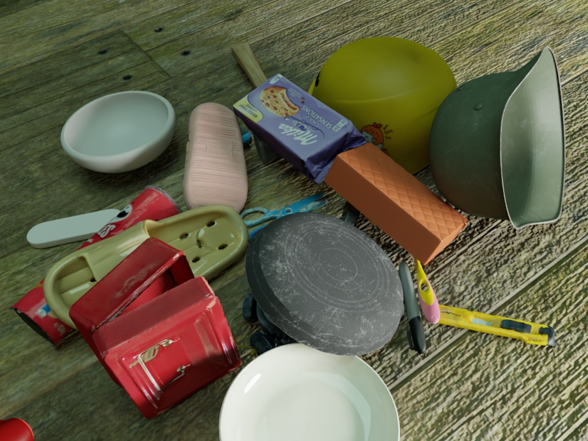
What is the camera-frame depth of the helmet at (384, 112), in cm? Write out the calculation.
Edges: (316, 77), (428, 164)
True size parallel to the image plane ≈ 21.3 cm
Size in pixels = sqrt((428 - 316)^2 + (164 - 77)^2) = 142 px
Focal length ≈ 590 px
Distance = focal length * true size / size in pixels = 590 * 21.3 / 142 = 88.5 cm
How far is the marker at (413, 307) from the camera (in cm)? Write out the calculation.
Edges: (404, 261), (419, 353)
True size parallel to the image plane ≈ 11.6 cm
Size in pixels = sqrt((419 - 404)^2 + (353 - 261)^2) = 93 px
Distance = focal length * true size / size in pixels = 590 * 11.6 / 93 = 73.6 cm
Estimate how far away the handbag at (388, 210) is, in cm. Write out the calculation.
Edges: (337, 155), (449, 244)
True size parallel to the image plane ≈ 18.9 cm
Size in pixels = sqrt((449 - 337)^2 + (244 - 155)^2) = 143 px
Distance = focal length * true size / size in pixels = 590 * 18.9 / 143 = 78.0 cm
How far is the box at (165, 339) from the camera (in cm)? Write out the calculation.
Edges: (116, 266), (200, 389)
True size parallel to the image plane ≈ 16.3 cm
Size in pixels = sqrt((200 - 116)^2 + (389 - 266)^2) = 149 px
Distance = focal length * true size / size in pixels = 590 * 16.3 / 149 = 64.5 cm
